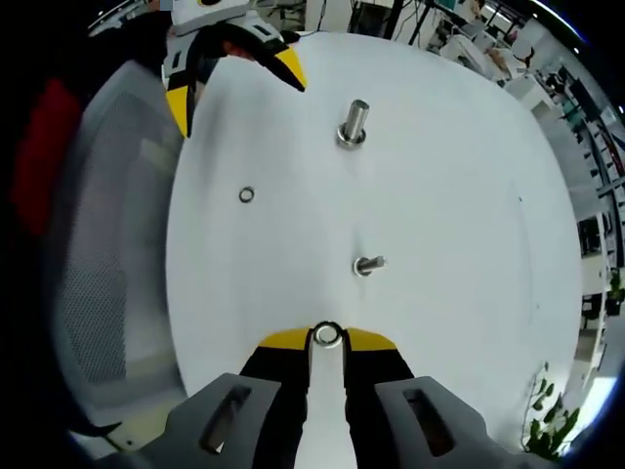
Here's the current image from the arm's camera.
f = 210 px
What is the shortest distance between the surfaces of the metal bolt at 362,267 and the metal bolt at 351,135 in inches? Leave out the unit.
5.2
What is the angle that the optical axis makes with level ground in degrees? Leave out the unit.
77
